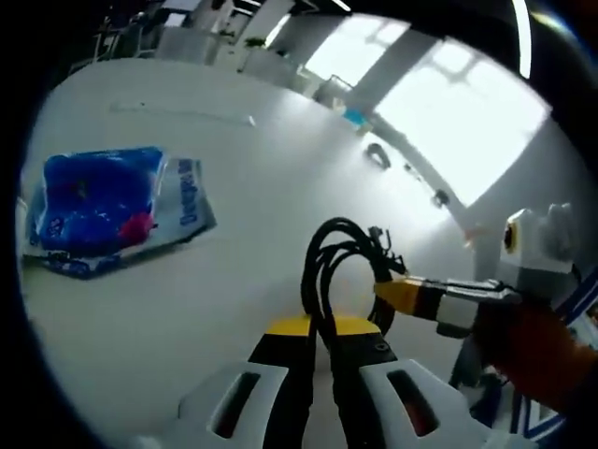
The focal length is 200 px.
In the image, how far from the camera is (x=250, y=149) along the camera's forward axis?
282 mm

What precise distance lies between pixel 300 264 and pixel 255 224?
61mm

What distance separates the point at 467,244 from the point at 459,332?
1.310 meters

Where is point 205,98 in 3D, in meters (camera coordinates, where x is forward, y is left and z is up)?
(0.312, 0.249, 0.287)

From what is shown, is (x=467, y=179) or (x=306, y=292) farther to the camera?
(x=467, y=179)

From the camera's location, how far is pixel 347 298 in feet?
0.672

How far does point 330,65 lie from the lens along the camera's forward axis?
2666mm

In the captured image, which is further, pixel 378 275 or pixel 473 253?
pixel 473 253

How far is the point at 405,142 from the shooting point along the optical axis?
1.995 meters

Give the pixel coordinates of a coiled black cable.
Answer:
[338, 267]

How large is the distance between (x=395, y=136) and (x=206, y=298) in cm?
249.6

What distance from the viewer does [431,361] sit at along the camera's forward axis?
208mm

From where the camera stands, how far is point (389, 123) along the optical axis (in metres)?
2.117

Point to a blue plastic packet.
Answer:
(105, 208)

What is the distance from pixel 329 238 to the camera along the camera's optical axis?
25.3 centimetres

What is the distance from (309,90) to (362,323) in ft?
12.820

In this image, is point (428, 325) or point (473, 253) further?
point (473, 253)

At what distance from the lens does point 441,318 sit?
0.352ft

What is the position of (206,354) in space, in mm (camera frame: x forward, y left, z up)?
(99, 75, -84)

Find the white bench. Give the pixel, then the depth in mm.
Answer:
[234,151], 256 mm
